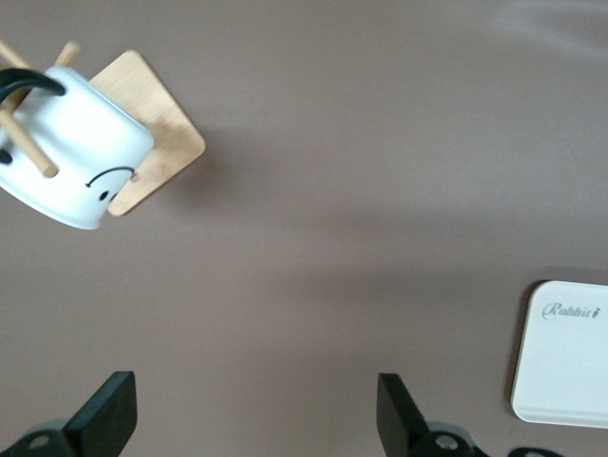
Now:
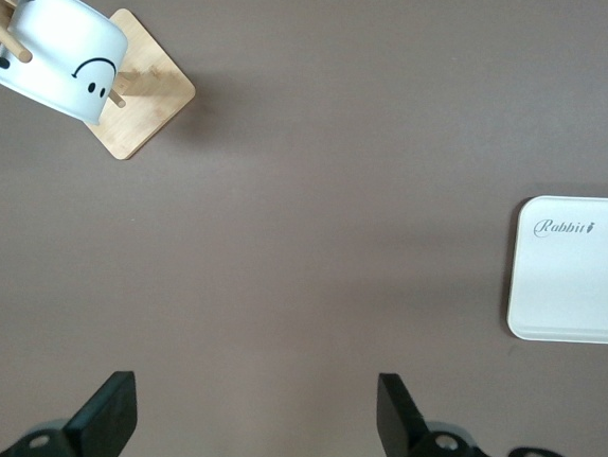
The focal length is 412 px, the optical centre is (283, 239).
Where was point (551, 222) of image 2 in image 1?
[559, 305]
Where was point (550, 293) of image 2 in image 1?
[554, 375]
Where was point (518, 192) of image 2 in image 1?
[531, 273]
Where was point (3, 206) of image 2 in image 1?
out of view
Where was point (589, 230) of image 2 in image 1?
[594, 315]
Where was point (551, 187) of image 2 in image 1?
[564, 271]
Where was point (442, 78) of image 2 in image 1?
[464, 155]
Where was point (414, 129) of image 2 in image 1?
[433, 204]
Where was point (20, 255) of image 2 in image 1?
out of view
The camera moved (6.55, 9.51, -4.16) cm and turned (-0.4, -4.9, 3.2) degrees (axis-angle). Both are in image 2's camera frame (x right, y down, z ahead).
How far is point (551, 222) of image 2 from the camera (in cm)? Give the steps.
Match in image 1: (559, 305)
Lens distortion: small
Corrected for the turn = (559, 305) rotated by (0.4, 4.9, -3.2) degrees = (616, 289)
Disparity in y = 289 - 222 = 67 px
Pixels from centre = 289 - 239 = 50 px
Depth = (focal length * move down - pixels from centre * move ahead) / disparity = (412 * 9.51 - 50 * (-4.16)) / 67 = (3918.12 - (-208)) / 67 = 4126.12 / 67 = 61.6 cm
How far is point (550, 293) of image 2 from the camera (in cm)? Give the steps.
Match in image 1: (554, 375)
Lens distortion: small
Corrected for the turn = (554, 375) rotated by (0.4, 4.9, -3.2) degrees = (615, 363)
Disparity in y = 363 - 293 = 70 px
Pixels from centre = 363 - 239 = 124 px
Depth = (focal length * move down - pixels from centre * move ahead) / disparity = (412 * 9.51 - 124 * (-4.16)) / 70 = (3918.12 - (-515.84)) / 70 = 4433.96 / 70 = 63.3 cm
